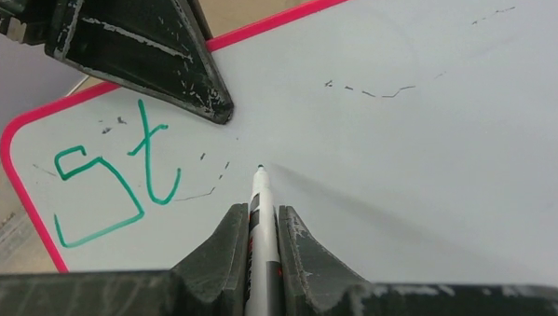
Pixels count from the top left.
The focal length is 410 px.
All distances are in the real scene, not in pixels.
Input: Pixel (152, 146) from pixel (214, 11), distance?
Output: 45.4 cm
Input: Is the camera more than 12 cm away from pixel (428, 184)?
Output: yes
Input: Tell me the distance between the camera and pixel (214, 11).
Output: 61.1 cm
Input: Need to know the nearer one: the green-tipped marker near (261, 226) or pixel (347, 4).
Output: the green-tipped marker near (261, 226)
